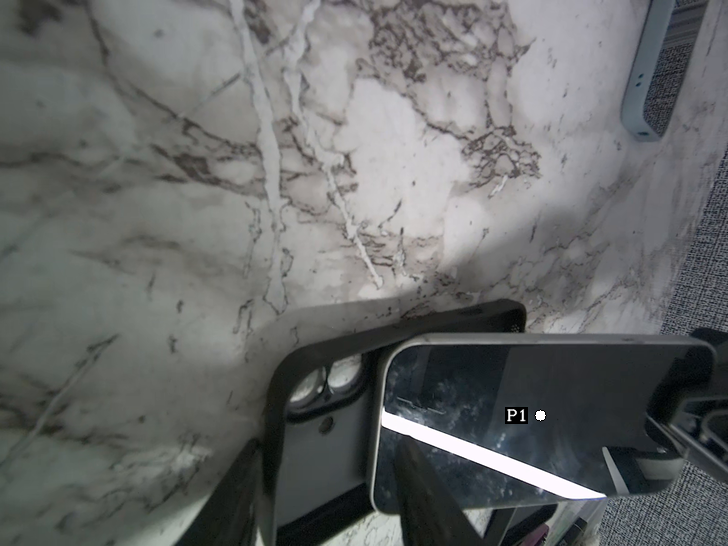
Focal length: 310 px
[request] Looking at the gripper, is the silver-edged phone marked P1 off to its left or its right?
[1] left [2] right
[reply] 2
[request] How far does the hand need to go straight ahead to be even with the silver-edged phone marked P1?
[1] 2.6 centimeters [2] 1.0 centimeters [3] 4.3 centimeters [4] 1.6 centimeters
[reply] 1
